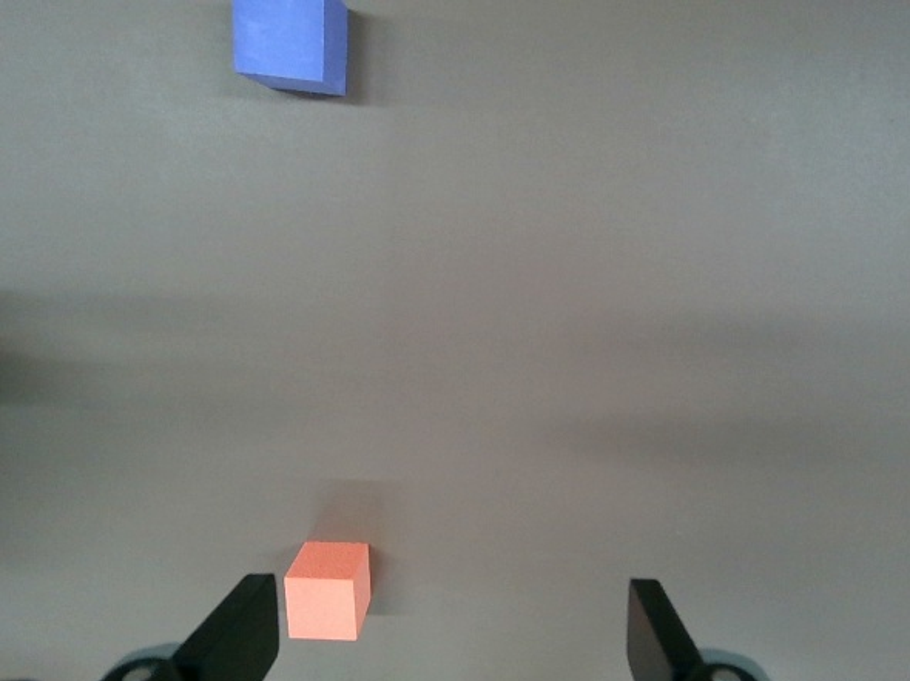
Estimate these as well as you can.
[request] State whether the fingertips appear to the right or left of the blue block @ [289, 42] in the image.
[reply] Right
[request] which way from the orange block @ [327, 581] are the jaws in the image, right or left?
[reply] Right
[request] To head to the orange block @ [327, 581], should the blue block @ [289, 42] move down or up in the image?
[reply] Down
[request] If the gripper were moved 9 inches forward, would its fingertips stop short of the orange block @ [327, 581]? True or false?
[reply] True
